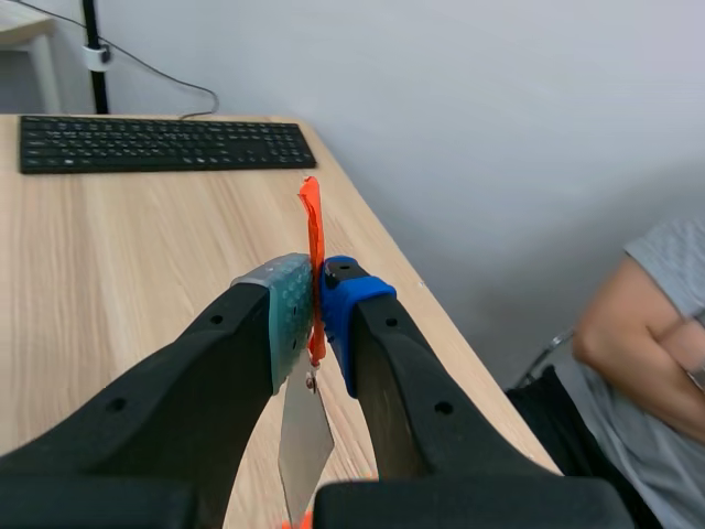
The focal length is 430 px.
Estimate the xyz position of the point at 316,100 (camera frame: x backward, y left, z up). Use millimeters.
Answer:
(-801, 79, 300)

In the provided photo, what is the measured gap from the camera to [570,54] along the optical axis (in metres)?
0.655

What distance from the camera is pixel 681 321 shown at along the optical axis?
596 millimetres

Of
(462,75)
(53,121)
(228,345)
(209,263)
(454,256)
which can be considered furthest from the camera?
(454,256)

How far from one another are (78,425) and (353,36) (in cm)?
77.1

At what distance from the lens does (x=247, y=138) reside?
71.2cm

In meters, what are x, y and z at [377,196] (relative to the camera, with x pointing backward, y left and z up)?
(-0.897, -0.037, 0.136)

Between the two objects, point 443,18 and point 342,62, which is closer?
point 443,18

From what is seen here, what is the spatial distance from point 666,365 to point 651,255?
0.156 meters

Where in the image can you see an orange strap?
(313, 248)

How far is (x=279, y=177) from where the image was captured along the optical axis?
0.689 meters

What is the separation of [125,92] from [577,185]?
3.014ft

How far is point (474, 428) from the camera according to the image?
63 mm

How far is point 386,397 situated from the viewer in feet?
0.259

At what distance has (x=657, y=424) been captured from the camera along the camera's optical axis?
60.6 cm

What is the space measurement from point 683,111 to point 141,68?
3.176 ft

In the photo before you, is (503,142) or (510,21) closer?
(510,21)

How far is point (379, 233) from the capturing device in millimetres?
668
